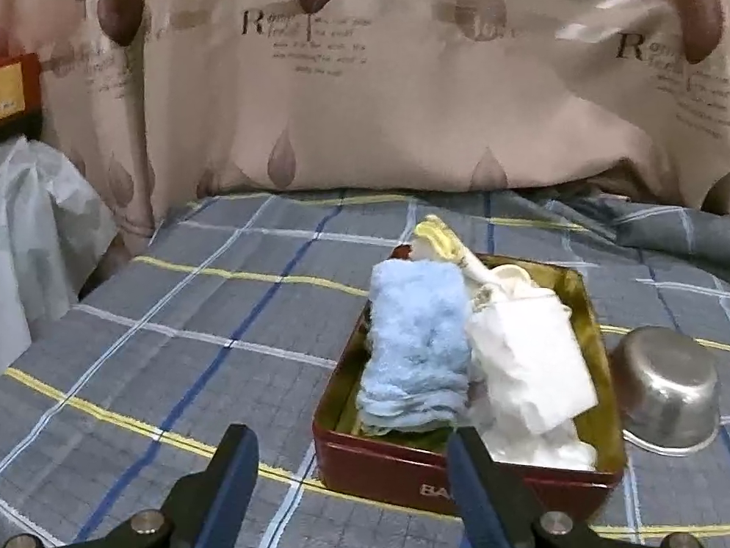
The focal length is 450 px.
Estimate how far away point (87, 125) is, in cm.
70.5
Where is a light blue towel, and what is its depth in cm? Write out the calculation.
Pixel: (414, 384)
Edges: (408, 431), (425, 261)
Size in the image = sqrt((425 - 408)**2 + (431 - 261)**2) = 171 px
True size ~ 10.9 cm
Depth = focal length * true size / size in the image = 450 * 10.9 / 171 = 28.7 cm
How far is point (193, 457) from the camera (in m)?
0.273
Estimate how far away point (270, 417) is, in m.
0.307
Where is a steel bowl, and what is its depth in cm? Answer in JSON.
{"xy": [662, 377], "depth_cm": 26.8}
